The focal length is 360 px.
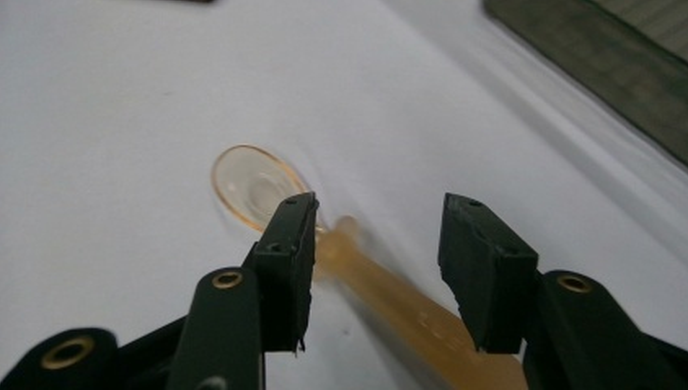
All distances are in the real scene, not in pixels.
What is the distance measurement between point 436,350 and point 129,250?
0.398 feet

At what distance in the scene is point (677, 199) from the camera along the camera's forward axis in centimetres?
12.5

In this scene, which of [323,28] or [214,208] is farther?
[323,28]

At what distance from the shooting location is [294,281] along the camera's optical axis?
0.070 m

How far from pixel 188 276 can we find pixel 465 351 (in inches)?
3.95

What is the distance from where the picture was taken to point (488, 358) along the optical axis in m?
0.090

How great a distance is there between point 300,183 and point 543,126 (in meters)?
0.102

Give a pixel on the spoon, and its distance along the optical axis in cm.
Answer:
[255,186], 14.7 cm

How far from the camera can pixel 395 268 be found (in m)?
0.126

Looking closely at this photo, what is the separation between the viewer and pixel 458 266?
0.085 meters

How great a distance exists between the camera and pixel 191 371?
0.046m

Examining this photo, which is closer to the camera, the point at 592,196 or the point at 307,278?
the point at 307,278

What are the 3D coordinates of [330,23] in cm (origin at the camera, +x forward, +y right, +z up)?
(18.5, -0.7, 9.0)

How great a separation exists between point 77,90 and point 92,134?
0.114ft

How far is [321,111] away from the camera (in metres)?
0.161

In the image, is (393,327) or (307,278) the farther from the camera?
(393,327)

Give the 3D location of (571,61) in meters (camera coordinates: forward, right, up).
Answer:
(0.147, 0.095, 0.056)

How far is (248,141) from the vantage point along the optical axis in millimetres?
158
